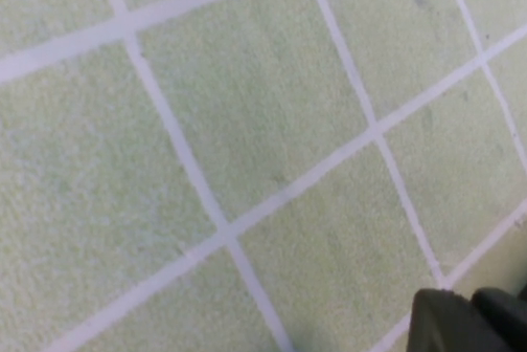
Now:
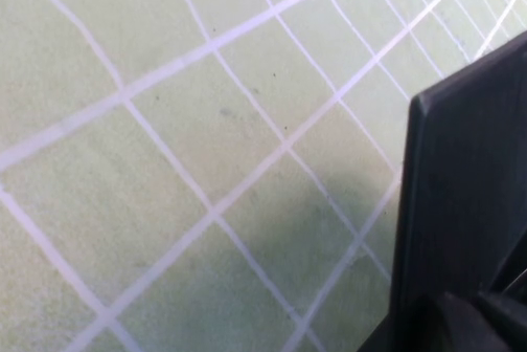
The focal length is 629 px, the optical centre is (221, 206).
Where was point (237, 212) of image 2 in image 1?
[404, 134]
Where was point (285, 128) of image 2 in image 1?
[487, 36]
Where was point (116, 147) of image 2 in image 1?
[282, 24]
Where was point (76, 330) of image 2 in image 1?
[190, 243]
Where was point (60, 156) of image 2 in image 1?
[213, 23]
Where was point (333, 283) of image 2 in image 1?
[491, 242]
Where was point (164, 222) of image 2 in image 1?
[316, 131]
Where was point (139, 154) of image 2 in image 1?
[306, 38]
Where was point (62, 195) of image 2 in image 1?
[206, 74]
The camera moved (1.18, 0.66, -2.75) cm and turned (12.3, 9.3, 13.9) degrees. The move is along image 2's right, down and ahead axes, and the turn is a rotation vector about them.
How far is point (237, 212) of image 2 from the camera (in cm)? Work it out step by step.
Match in image 1: (404, 134)
Lens distortion: small
Without the rotation = (404, 134) rotated by (-12.3, -9.3, -13.9) degrees = (291, 240)
Shift in x = 291 - 237 = 54 px
Pixels from centre = 291 - 221 = 70 px
Depth = (focal length * move right - pixels from centre * move ahead) / shift = (629 * 1.18 - 70 * (-2.75)) / 54 = (742.22 - (-192.5)) / 54 = 934.72 / 54 = 17.3 cm
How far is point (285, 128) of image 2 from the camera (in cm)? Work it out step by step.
Match in image 1: (487, 36)
Lens distortion: small
Without the rotation = (487, 36) rotated by (-12.3, -9.3, -13.9) degrees = (338, 137)
Shift in x = 338 - 285 = 53 px
Pixels from centre = 338 - 221 = 117 px
Depth = (focal length * move right - pixels from centre * move ahead) / shift = (629 * 1.18 - 117 * (-2.75)) / 53 = (742.22 - (-321.75)) / 53 = 1063.97 / 53 = 20.1 cm
